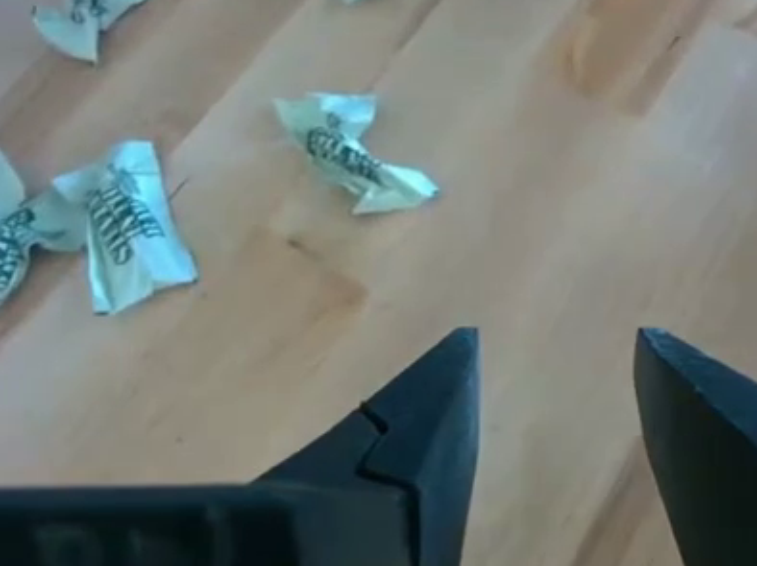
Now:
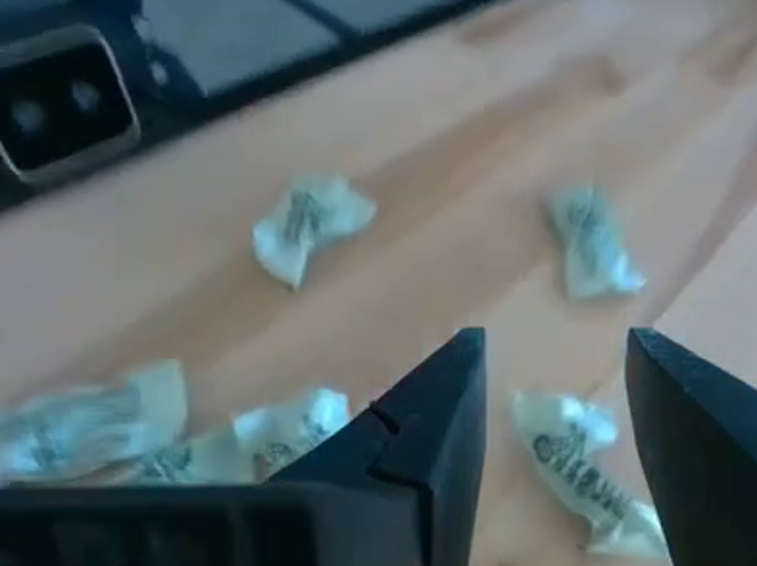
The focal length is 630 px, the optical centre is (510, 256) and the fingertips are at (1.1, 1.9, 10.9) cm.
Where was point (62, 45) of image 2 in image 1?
out of view
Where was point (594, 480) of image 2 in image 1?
[348, 155]
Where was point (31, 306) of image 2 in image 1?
out of view
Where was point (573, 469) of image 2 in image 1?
[332, 150]
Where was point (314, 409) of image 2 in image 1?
[119, 157]
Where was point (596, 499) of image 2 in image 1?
[352, 170]
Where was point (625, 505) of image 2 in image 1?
[377, 169]
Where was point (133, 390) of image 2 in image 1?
out of view
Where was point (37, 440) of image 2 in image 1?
out of view
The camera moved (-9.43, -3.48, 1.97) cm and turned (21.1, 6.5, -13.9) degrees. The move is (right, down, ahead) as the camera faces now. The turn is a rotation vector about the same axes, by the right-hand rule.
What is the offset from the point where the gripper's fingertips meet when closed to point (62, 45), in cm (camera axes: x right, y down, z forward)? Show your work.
Same point in image 1: out of view, so can't triangulate
Depth ≈ 19.5 cm
Right of the camera ≈ -14.1 cm
Down from the camera ≈ -6.7 cm
From the fingertips = (right, down, depth) - fingertips = (-14.1, -6.7, 19.5) - (1.1, 1.9, 10.9) = (-15.2, -8.6, 8.6) cm
Between the fingers? no
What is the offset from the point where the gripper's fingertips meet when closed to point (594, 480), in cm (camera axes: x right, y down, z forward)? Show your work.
Same point in image 1: (348, 155)
Lens distortion: small
Without the rotation = (348, 155) rotated by (-21.1, -6.5, 13.9) degrees = (271, 342)
Disparity in x = 271 - 594 = -323 px
Pixels from centre = 271 - 510 = -239 px
Depth = (focal length · move right - pixels from centre · move ahead) / disparity = (630 · (-9.43) - (-239) · 1.97) / (-323) = (-5940.9 - (-470.83)) / (-323) = -5470.07 / (-323) = 16.9 cm
Right of the camera = (x - centre x) · depth / focal length = (594 - 510) · 16.9 / 630 = 2.3 cm
Down from the camera = (y - centre y) · depth / focal length = (480 - 256) · 16.9 / 630 = 6.0 cm
From the fingertips = (right, down, depth) - fingertips = (2.3, 6.0, 16.9) - (1.1, 1.9, 10.9) = (1.2, 4.1, 6.0) cm
Between the fingers? no
